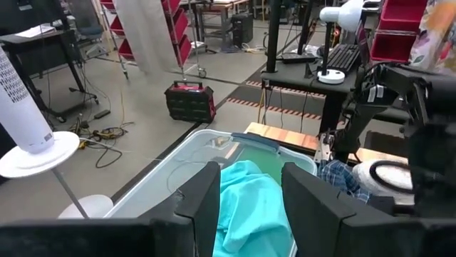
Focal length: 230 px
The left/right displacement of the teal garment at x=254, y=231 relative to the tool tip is 35 millimetres right.
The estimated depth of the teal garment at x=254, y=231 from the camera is 440 millimetres.
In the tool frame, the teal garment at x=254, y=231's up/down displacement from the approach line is 276 millimetres down.
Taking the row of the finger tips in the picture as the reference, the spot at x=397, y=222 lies below it.
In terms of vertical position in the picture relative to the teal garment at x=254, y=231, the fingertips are further up.
